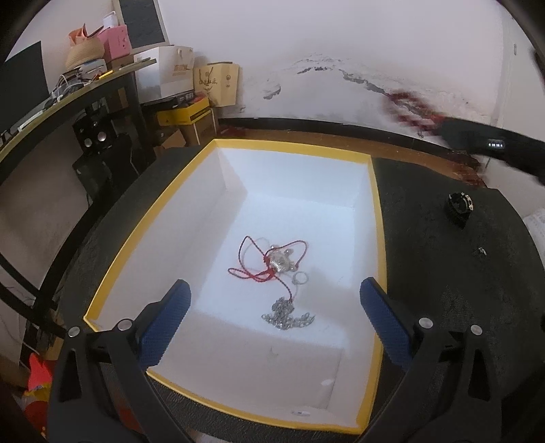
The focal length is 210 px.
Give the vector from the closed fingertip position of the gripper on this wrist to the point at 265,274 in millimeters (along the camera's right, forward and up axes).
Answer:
(-10, 135, -34)

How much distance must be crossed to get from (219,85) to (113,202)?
102.7cm

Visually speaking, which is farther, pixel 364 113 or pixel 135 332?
pixel 364 113

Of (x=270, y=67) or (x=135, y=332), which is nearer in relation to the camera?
(x=135, y=332)

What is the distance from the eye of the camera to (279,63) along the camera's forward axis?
1.176 meters

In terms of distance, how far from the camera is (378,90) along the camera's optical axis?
115.7 centimetres

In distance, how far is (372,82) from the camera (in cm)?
113.1

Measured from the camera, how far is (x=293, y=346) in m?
0.202

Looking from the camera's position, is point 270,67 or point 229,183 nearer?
point 229,183

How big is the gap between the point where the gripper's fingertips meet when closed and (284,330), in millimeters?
124

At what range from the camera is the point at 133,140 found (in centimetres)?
82.6

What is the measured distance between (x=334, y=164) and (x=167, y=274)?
273 mm

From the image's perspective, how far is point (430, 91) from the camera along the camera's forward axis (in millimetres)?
1004

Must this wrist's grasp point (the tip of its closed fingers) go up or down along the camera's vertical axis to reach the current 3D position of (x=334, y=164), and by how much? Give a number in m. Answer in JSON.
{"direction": "up", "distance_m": 0.115}

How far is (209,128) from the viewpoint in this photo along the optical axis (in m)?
1.326

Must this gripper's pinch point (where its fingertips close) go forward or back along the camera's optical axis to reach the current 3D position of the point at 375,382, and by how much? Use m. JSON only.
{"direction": "back", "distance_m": 0.037}

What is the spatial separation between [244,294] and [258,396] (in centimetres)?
12.7

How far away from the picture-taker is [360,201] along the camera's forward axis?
282 mm

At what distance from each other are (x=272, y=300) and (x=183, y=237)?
0.481 ft

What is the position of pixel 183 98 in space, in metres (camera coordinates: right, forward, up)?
(-0.524, 0.993, 0.715)

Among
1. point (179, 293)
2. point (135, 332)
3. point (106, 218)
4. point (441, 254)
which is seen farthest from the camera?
point (106, 218)

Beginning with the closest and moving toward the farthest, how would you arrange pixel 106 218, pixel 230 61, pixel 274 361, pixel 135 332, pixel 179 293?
1. pixel 135 332
2. pixel 179 293
3. pixel 274 361
4. pixel 106 218
5. pixel 230 61

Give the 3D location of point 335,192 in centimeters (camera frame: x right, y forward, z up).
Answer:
(9.8, 31.7, 4.6)

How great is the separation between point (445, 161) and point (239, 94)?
1.820 m

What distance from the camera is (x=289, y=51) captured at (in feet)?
3.596

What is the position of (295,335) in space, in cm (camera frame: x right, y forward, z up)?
(2.5, 21.1, -12.8)

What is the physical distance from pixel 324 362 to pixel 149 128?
147.3cm
